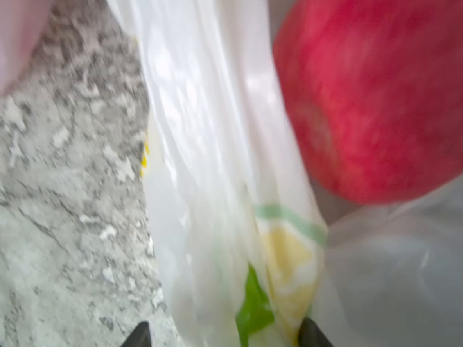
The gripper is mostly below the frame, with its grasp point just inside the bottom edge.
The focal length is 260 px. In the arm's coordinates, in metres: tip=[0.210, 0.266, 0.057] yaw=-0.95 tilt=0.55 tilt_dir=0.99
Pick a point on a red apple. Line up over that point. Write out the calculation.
Red apple: pixel (408, 83)
Where the gripper would land: (248, 290)
Offset right in the picture ≈ 0.051 m
Offset up in the picture ≈ 0.074 m
Picture right, in the arm's axes = (cos(yaw), sin(yaw)) = (cos(-0.95), sin(-0.95)) = (0.582, -0.813)
Picture up, in the arm's axes = (-sin(yaw), cos(yaw)) = (0.813, 0.582)
Move = offset right * picture right + offset up * picture up = 0.051 * (0.582, -0.813) + 0.074 * (0.813, 0.582) = (0.090, 0.002) m
New position = tip + move = (0.210, 0.266) + (0.090, 0.002) = (0.300, 0.268) m
Length of the move = sqrt(0.090^2 + 0.002^2) = 0.090 m
Lined up to begin with (within 0.02 m)? 0.090 >= 0.02, so no
